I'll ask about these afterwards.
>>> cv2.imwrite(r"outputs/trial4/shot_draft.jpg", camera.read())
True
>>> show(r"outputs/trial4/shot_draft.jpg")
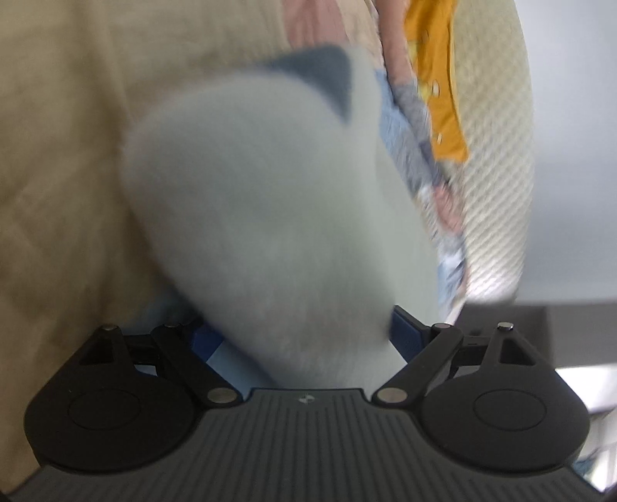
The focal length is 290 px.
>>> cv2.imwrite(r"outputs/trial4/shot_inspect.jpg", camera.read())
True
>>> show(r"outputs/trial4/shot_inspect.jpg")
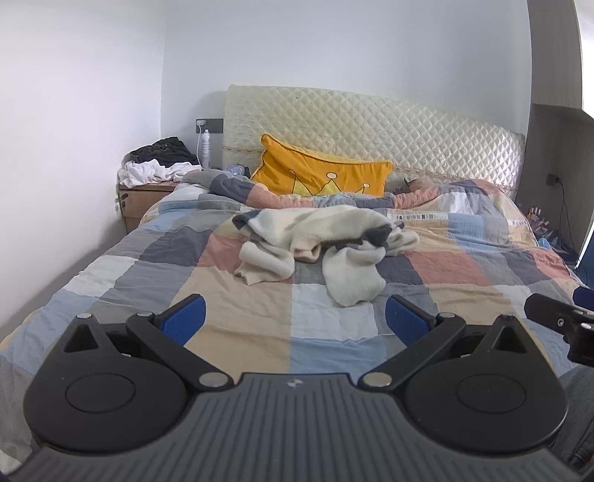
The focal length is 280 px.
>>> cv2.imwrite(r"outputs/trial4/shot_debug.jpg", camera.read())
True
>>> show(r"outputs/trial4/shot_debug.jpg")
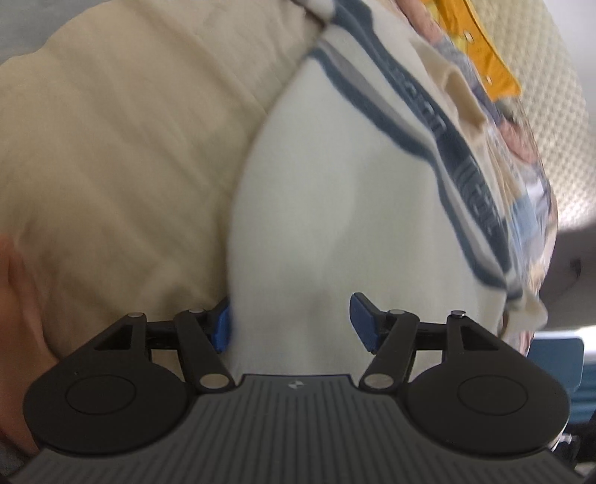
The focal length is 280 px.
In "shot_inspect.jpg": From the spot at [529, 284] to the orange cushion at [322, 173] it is 1000 mm.
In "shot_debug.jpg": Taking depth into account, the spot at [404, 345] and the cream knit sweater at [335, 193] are 148 mm apart.
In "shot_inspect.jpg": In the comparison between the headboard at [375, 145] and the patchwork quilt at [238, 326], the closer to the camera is the patchwork quilt.
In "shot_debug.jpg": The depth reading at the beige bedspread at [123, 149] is 128 mm.
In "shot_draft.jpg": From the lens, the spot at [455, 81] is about 806 mm away.
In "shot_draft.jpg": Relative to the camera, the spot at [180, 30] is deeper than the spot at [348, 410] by 57 mm.
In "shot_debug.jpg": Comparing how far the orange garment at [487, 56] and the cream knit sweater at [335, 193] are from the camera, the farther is the orange garment.
